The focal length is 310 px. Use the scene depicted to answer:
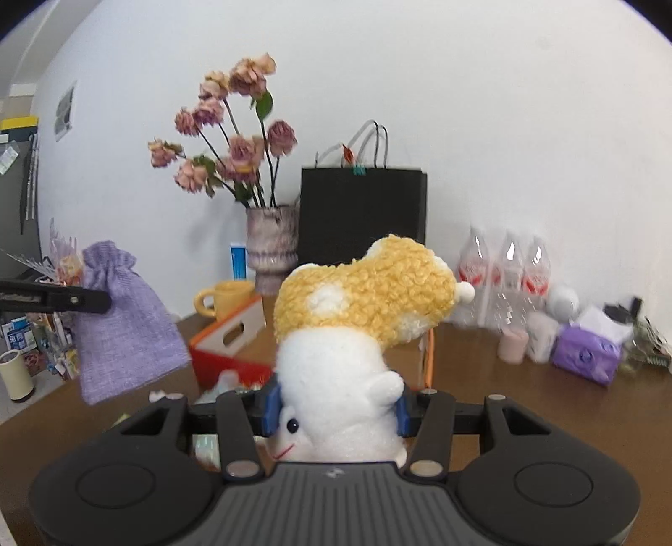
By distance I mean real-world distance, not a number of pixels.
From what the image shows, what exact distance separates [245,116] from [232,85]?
370 millimetres

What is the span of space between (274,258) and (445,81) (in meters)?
0.570

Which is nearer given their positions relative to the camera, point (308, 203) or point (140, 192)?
point (308, 203)

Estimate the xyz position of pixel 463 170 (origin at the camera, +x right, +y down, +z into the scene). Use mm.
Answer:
(273, -286, 589)

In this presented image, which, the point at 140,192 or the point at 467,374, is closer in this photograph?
the point at 467,374

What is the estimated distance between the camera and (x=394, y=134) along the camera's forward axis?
61.7cm

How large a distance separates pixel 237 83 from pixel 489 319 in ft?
2.264

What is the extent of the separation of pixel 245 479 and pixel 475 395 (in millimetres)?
450

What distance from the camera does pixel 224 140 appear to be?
2.552ft

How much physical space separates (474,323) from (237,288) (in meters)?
0.539

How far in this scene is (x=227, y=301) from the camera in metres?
0.622

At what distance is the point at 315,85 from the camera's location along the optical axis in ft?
2.099

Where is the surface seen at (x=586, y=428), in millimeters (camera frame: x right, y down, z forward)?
(366, 182, 317)

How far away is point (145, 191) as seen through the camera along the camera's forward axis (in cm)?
97.2

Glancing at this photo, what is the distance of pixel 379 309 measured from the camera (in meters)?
0.136

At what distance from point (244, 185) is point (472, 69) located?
593mm

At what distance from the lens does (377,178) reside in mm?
545

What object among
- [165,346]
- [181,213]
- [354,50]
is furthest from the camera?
[181,213]

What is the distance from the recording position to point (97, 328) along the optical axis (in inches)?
7.78

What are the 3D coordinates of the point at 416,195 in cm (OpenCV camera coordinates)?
(14.3, -19.2, 52.0)

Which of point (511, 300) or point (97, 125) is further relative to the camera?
point (97, 125)

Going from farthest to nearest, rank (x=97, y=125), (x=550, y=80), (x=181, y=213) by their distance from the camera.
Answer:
(x=97, y=125)
(x=181, y=213)
(x=550, y=80)

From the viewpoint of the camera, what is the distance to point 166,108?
2.715 feet
